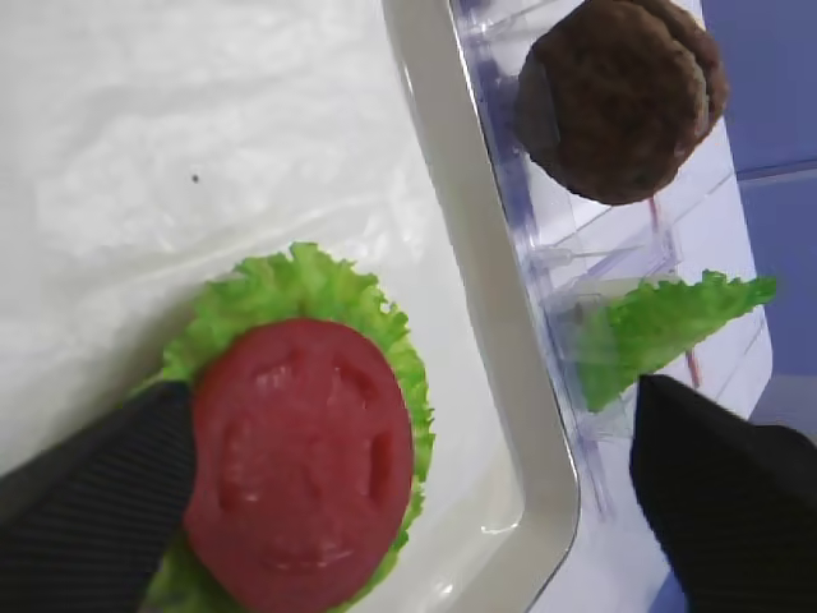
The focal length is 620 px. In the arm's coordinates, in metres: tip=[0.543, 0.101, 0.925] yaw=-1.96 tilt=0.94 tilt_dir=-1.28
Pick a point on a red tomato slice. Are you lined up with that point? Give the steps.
Red tomato slice: pixel (299, 460)
Where the gripper would land, going straight down: (230, 412)
Offset right in the picture ~ 0.022 m
Offset up in the picture ~ -0.015 m
Picture right, in the arm's axes = (cos(yaw), sin(yaw)) = (cos(-1.96), sin(-1.96)) = (-0.379, -0.925)
Picture up, in the arm's axes = (-sin(yaw), cos(yaw)) = (0.925, -0.379)
Move = offset right * picture right + offset up * picture up = 0.022 * (-0.379, -0.925) + (-0.015) * (0.925, -0.379) = (-0.022, -0.015) m
Goal = tip + move = (0.543, 0.101) + (-0.022, -0.015) = (0.521, 0.086) m
Length of the move = sqrt((-0.022)**2 + (-0.015)**2) = 0.027 m
Lined up (within 0.02 m)? 0.027 >= 0.02, so no
